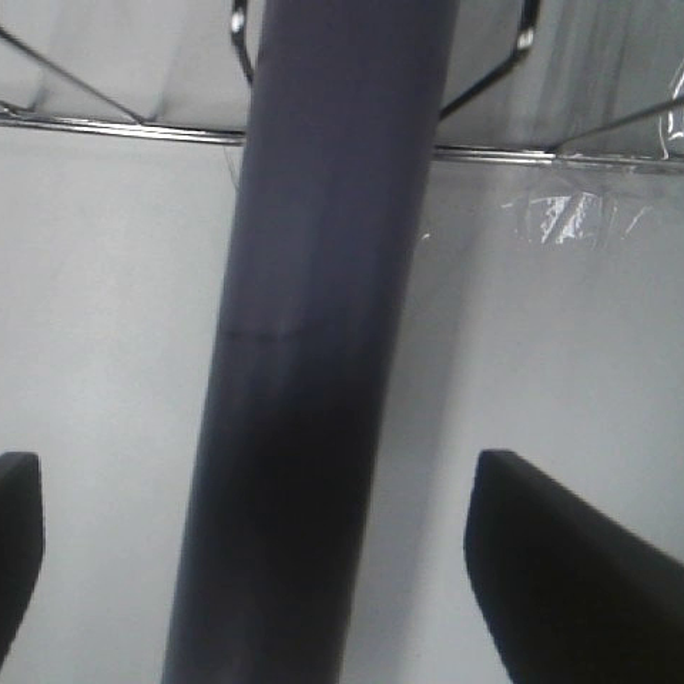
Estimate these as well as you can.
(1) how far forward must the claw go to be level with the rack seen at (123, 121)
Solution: ~113 millimeters
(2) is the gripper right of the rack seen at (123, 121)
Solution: yes
